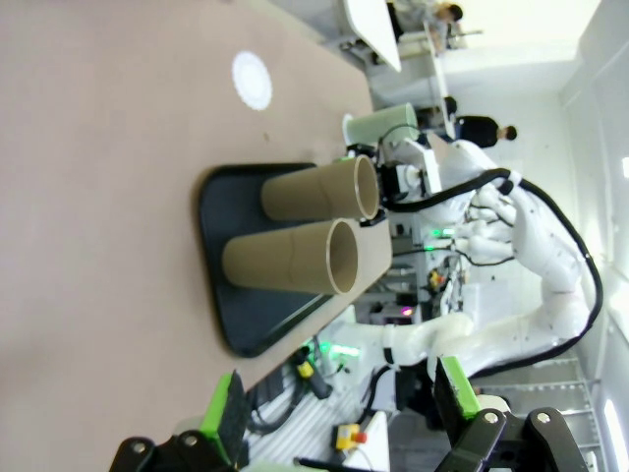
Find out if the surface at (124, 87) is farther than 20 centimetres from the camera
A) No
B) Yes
B)
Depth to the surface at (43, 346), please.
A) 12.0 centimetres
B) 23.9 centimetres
B)
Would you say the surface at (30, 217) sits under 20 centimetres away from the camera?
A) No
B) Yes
A)
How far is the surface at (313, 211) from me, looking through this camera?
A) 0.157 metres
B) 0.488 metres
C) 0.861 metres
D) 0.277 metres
B)
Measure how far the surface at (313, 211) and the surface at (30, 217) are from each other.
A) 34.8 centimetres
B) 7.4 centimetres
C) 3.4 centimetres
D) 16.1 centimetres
A)
